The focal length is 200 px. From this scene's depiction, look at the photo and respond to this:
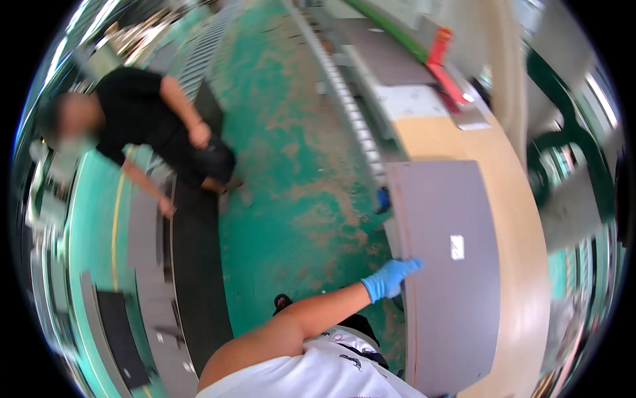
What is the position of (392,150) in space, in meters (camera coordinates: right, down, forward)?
(0.591, -0.378, 1.598)

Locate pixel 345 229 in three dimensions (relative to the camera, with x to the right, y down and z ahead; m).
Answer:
(0.171, 0.238, 1.452)

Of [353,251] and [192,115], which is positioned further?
[353,251]

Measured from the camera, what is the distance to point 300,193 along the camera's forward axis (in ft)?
5.08

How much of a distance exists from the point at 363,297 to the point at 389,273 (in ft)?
0.25

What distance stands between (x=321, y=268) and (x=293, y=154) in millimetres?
953

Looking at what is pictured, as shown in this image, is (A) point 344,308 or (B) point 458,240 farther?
(B) point 458,240

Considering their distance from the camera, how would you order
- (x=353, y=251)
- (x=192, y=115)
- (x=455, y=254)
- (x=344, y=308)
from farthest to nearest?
(x=353, y=251) > (x=192, y=115) > (x=455, y=254) > (x=344, y=308)

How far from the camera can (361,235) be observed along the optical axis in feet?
4.66

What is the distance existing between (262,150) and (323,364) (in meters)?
1.71

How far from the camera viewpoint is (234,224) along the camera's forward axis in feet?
4.77

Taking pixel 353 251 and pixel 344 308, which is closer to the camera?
pixel 344 308

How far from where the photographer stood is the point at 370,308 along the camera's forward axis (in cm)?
115.7

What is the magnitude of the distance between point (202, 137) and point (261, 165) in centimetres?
90.9

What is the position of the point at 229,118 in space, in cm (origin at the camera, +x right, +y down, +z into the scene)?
(-94.9, -80.3, 182.7)

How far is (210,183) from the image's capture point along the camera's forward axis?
1.26m

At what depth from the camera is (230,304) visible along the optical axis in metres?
1.26

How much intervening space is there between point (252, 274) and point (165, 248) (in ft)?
2.15

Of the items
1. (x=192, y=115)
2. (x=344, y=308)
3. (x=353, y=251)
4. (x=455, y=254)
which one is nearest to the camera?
(x=344, y=308)

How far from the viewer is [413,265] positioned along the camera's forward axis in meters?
0.41

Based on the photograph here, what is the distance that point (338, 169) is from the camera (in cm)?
172.2

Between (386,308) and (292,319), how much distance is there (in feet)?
3.71

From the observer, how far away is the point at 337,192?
5.048 ft
